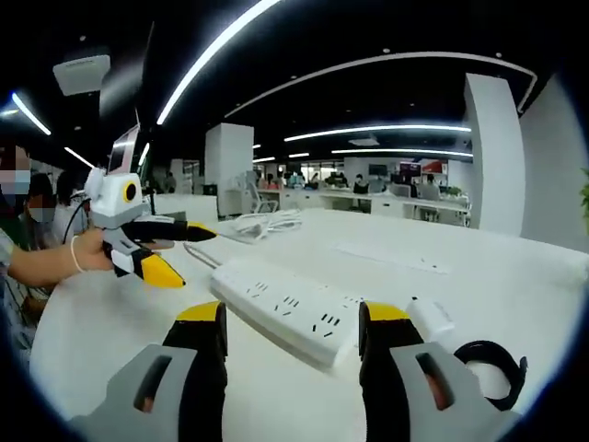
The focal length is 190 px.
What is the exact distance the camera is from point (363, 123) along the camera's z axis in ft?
13.209

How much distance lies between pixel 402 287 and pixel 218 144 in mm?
4577

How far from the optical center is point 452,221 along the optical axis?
6.971 ft

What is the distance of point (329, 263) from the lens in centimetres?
34.4

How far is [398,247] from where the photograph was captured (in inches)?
16.43

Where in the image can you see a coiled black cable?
(493, 368)

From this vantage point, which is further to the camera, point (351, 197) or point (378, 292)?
point (351, 197)

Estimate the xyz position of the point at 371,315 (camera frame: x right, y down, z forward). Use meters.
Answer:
(0.040, 0.048, 0.086)

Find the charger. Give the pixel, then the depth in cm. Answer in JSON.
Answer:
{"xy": [430, 318], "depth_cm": 12.1}

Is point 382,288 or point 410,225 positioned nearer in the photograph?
point 382,288

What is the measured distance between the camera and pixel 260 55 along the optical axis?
202.7 cm

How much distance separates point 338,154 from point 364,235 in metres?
4.879

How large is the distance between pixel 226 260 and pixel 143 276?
229 mm

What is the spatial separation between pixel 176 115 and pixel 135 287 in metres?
5.001

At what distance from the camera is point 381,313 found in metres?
0.086

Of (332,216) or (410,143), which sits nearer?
(332,216)

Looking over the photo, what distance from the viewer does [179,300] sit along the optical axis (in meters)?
0.212

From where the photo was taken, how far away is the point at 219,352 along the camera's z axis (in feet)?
0.242

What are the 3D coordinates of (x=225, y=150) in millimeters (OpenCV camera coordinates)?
(-1511, -1597, 4026)
